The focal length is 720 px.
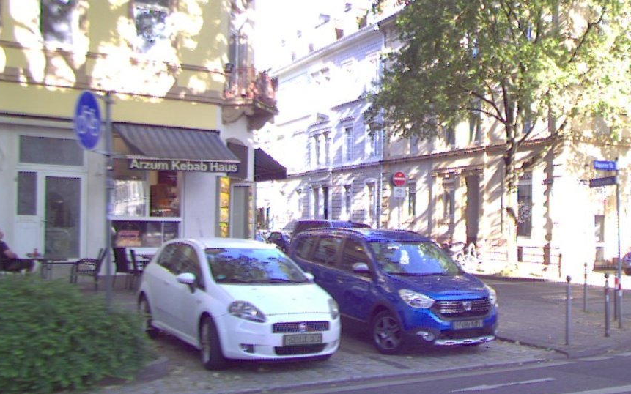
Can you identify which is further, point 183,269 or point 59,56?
point 59,56

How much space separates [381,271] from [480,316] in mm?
1524

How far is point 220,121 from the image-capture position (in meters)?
21.9

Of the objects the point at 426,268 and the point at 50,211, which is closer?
the point at 426,268

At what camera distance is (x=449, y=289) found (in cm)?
966

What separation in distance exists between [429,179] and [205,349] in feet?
90.8

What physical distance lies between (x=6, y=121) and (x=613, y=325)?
598 inches

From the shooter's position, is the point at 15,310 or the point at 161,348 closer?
the point at 15,310

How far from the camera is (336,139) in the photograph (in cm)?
4457

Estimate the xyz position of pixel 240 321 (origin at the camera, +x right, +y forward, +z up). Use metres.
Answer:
(-0.84, 8.35, -1.37)

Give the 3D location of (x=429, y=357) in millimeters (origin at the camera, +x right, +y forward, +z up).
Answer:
(1499, 9268, -2025)

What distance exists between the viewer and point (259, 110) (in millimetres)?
23157

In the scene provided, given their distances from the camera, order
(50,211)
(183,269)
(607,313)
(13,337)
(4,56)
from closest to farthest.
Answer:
(13,337) → (183,269) → (607,313) → (4,56) → (50,211)

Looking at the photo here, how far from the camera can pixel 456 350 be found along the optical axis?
31.8ft

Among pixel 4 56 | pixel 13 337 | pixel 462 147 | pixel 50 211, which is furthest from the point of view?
pixel 462 147

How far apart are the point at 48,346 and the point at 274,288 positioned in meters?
2.56

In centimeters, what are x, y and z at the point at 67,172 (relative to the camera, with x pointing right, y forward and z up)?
(-638, 1971, 59)

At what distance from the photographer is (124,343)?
799 centimetres

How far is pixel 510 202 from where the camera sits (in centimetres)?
2533

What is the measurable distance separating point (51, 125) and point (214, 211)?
473cm

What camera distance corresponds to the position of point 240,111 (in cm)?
2320

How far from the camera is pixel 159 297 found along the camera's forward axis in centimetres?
1017

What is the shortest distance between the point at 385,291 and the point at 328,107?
36.2 metres
